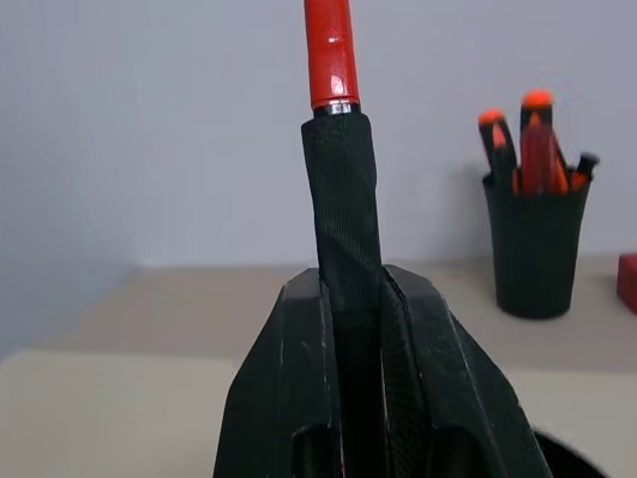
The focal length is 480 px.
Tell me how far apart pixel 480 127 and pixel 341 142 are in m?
0.37

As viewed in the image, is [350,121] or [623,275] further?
[623,275]

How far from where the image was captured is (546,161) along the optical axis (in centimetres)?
37.3

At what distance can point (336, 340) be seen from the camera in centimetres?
8.6

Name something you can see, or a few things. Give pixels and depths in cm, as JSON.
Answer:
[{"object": "red-capped black marker", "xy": [329, 35], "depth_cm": 9.8}]

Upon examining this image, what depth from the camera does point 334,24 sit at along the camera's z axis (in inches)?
3.88

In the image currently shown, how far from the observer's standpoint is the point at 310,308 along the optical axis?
7.9cm

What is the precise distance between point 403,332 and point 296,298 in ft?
0.07

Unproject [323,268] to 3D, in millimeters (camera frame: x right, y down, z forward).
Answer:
(1, 6, 91)

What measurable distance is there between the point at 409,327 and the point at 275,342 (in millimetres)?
20

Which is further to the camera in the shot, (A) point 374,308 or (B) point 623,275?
(B) point 623,275

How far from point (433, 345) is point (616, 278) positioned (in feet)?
1.60

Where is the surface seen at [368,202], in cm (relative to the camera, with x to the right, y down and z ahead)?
(1.0, -0.7, 9.2)

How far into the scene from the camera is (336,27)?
99mm

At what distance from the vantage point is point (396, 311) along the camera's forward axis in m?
0.08

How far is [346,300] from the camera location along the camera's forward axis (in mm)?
87

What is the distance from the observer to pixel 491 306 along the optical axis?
453 millimetres

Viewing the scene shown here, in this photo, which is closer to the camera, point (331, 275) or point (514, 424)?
point (514, 424)
